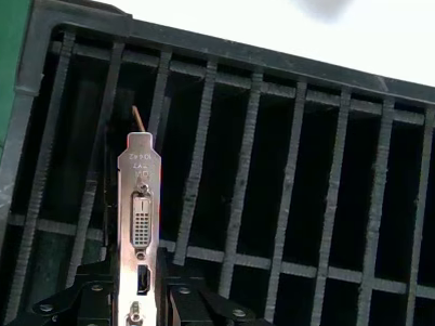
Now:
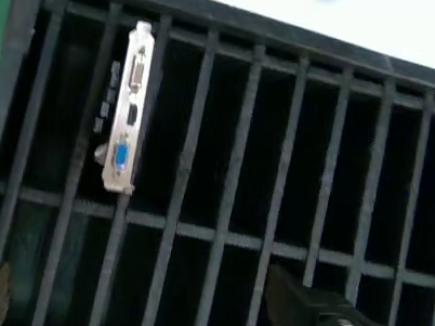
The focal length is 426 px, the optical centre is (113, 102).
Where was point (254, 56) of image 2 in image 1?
[253, 84]
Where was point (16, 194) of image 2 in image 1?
[34, 225]
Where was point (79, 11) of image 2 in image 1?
[85, 52]
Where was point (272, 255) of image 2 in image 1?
[281, 273]
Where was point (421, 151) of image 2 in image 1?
[425, 166]
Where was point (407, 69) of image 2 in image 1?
[403, 88]
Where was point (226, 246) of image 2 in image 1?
[236, 267]
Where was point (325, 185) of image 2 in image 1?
[330, 204]
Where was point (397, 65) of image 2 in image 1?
[392, 85]
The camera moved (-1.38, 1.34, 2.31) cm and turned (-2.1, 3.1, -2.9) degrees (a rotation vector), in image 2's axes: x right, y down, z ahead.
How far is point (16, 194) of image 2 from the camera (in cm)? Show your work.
Match in image 1: (34, 225)
Lens distortion: small
Corrected for the turn = (34, 225) rotated by (2.1, -3.1, 2.9) degrees = (5, 205)
Parallax in x = 5 − 16 = -11 px
Pixels from centre = 5 − 113 = -108 px
Depth = (focal length × move right − pixels from centre × move ahead) ÷ parallax = (426 × (-1.38) − (-108) × 2.31) ÷ (-11) = (-587.88 − (-249.48)) ÷ (-11) = -338.4 ÷ (-11) = 30.8 cm
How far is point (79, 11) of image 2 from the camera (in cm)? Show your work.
Match in image 1: (85, 52)
Lens distortion: small
Corrected for the turn = (85, 52) rotated by (2.1, -3.1, 2.9) degrees = (65, 34)
Parallax in y = 34 − 11 = 23 px
Pixels from centre = 34 − 102 = -68 px
Depth = (focal length × move down − pixels from centre × move ahead) ÷ parallax = (426 × 1.34 − (-68) × 2.31) ÷ 23 = (570.84 − (-157.08)) ÷ 23 = 727.92 ÷ 23 = 31.6 cm
